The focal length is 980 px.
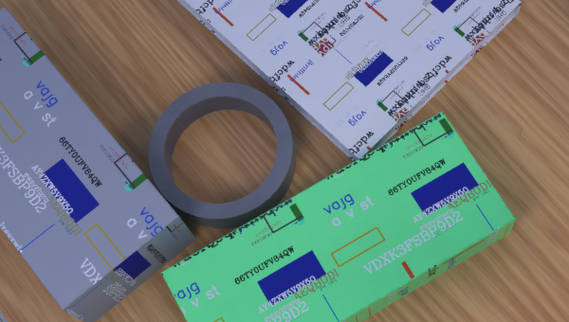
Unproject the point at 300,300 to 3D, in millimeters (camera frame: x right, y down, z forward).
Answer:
(10, 86, 600)

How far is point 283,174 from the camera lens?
0.641 m

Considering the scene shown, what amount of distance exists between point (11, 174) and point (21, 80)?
0.065 m

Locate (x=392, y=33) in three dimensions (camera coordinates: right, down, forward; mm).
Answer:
(74, -88, 674)

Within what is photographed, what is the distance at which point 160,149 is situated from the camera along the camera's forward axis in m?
0.657

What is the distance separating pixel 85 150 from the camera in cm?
62.6

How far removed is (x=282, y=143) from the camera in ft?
2.128

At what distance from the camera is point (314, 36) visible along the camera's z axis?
0.679 meters

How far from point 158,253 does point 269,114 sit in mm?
118

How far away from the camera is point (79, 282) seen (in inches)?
23.50

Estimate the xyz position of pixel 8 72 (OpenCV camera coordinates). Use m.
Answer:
(-0.181, -0.058, 0.650)

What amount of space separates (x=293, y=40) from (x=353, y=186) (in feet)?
0.401

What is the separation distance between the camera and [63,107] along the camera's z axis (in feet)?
2.091

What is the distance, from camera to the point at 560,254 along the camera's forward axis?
628 mm

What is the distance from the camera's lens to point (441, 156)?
62.0 cm
